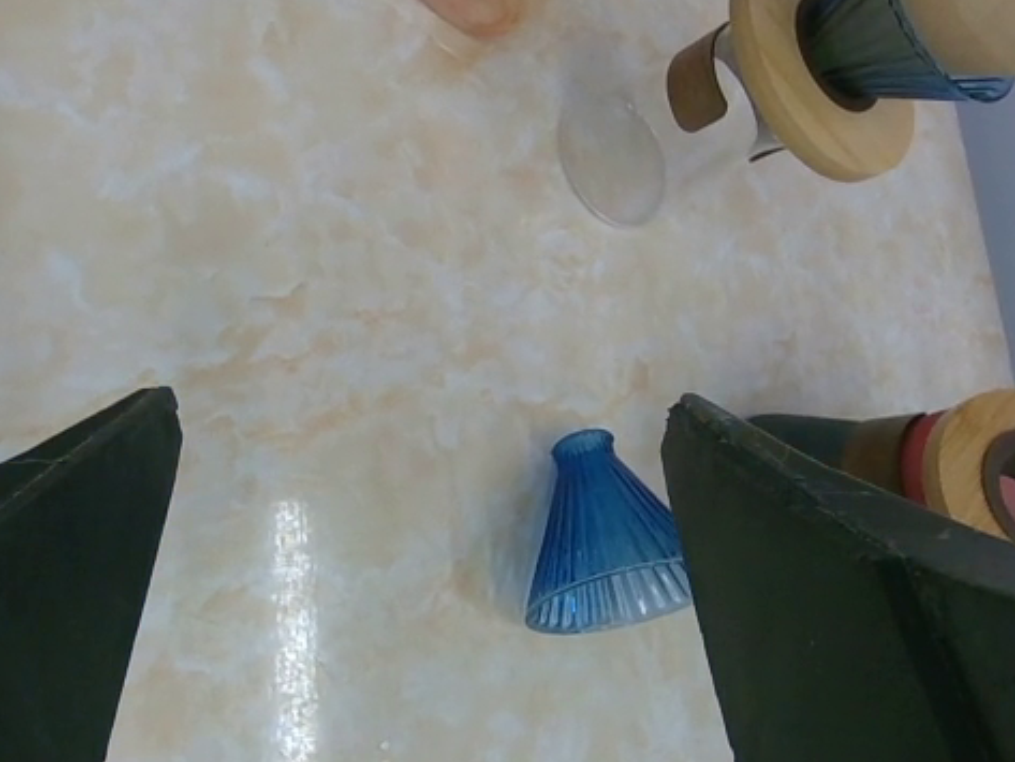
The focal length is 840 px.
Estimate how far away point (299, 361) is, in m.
0.374
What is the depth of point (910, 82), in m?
0.341
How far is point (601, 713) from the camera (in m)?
0.412
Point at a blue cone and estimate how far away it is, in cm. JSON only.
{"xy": [610, 565], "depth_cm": 35.8}
